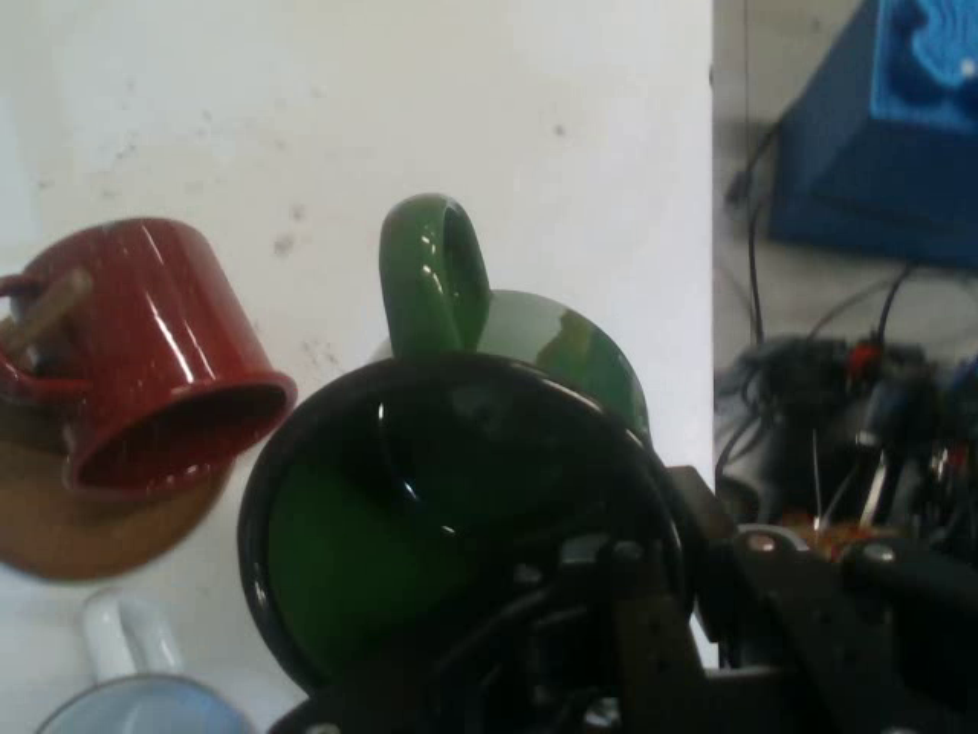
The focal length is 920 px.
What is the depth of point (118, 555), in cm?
46.6
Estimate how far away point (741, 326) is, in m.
1.141
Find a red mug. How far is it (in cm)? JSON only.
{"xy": [161, 378], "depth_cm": 36.4}
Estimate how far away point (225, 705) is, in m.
0.363
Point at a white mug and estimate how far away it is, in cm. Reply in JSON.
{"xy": [144, 695], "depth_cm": 37.0}
